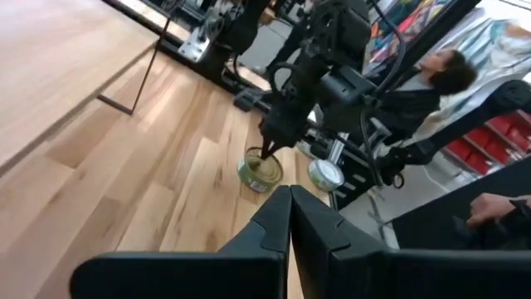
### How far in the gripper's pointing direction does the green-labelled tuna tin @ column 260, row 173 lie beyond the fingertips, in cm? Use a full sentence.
In the gripper's forward direction, the gap from the tips to the green-labelled tuna tin @ column 260, row 173 measures 34.8 centimetres.

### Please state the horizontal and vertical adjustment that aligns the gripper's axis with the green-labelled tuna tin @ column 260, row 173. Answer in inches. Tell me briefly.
Go 0.9 inches left and 5.8 inches down.

